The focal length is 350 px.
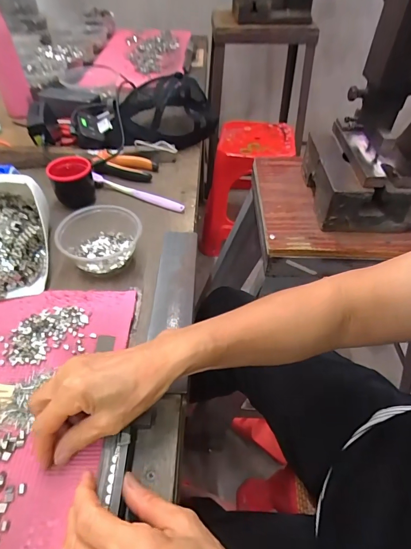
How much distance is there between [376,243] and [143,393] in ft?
1.50

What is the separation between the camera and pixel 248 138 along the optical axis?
1330mm

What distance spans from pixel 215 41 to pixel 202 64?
1.388 ft

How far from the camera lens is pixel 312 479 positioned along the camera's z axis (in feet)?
1.61

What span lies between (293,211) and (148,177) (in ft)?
0.87

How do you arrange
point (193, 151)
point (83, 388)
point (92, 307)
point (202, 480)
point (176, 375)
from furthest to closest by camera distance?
1. point (202, 480)
2. point (193, 151)
3. point (92, 307)
4. point (176, 375)
5. point (83, 388)

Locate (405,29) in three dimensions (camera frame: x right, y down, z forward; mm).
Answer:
(251, -308, 437)

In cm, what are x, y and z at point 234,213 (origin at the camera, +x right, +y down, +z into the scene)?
(14.6, -31.5, 178.6)

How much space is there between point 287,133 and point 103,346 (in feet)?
4.01

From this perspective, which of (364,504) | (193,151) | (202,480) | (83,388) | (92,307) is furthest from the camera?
(202,480)

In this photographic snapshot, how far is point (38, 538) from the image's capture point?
0.878ft

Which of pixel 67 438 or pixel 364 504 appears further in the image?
pixel 364 504

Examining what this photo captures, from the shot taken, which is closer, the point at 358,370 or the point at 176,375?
the point at 176,375

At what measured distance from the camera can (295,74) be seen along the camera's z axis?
1.60 metres

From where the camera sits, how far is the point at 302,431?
50.9 cm

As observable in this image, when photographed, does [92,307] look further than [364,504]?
Yes

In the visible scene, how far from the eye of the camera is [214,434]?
3.186 ft

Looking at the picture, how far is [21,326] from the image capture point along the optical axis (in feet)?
1.28

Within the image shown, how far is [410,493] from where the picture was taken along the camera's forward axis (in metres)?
0.28

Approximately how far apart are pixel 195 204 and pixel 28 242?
0.26 meters

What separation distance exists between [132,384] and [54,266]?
25.5 cm

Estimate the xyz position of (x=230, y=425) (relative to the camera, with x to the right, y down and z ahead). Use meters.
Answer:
(0.070, 0.421, 0.970)

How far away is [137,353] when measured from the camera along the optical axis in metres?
0.30
